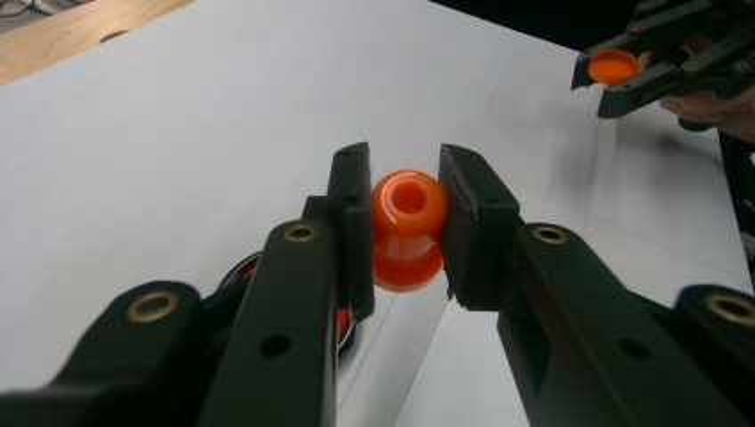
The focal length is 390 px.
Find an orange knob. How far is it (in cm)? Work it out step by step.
Position in the image: (410, 209)
Opposite edges: (409, 171), (409, 290)
Size in the image = 290 − 171 = 119 px
True size ≈ 3.1 cm
Depth = focal length × true size / size in the image = 390 × 3.1 / 119 = 10.2 cm
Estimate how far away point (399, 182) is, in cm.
9.6
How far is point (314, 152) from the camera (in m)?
0.261
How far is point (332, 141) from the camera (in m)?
0.271
